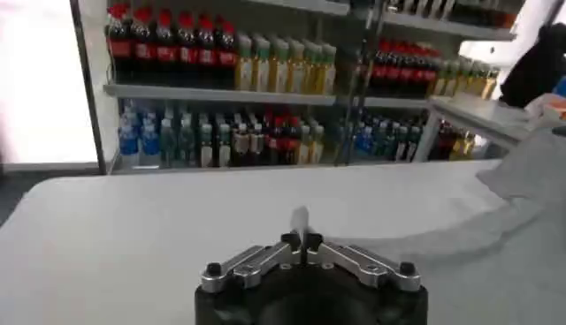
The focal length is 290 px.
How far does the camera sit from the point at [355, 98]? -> ~121.6 centimeters
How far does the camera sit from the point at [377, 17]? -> ~107.2 centimeters
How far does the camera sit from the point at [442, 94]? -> ~148.5 centimeters
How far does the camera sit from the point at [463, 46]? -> ~174.9 centimeters
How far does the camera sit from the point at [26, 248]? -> ~27.2 centimeters
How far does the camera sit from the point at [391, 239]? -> ~35.1 centimeters
